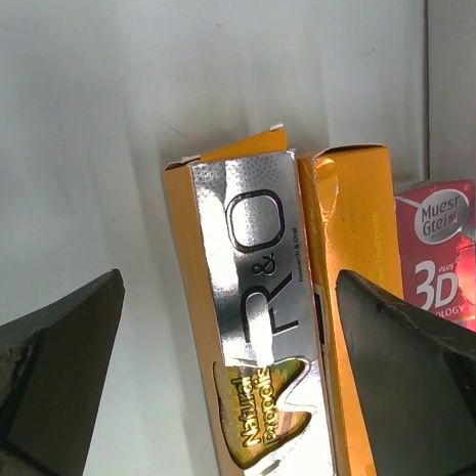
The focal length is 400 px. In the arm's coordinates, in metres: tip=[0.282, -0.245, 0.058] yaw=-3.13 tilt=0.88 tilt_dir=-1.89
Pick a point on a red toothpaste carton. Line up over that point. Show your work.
Red toothpaste carton: at (435, 212)
Going straight down, the gripper lands at: (219, 276)
Error right in the picture ≈ 0.116 m
Error up in the picture ≈ 0.025 m
Picture right, in the arm's axes = (cos(yaw), sin(yaw)) = (cos(-3.13), sin(-3.13)) = (-1.000, -0.012)
Picture up, in the arm's axes = (-sin(yaw), cos(yaw)) = (0.012, -1.000)
Move = error right × picture right + error up × picture up = 0.116 × (-1.000, -0.012) + 0.025 × (0.012, -1.000) = (-0.116, -0.026) m
Target = tip + move = (0.282, -0.245) + (-0.116, -0.026) = (0.166, -0.271) m
Distance to move = √((-0.116)² + (-0.026)²) = 0.119 m
Lined up before the move (within 0.02 m)? 0.119 ≥ 0.02, so no
